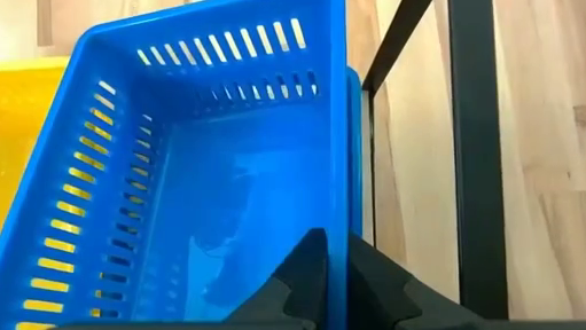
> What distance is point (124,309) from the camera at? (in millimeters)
about 158 millimeters
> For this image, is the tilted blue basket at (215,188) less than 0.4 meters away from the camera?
yes
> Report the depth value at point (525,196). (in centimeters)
about 29.6 centimeters
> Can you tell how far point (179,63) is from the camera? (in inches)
about 7.0 inches
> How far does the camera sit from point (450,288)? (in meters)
about 0.284 meters
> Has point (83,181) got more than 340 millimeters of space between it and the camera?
no
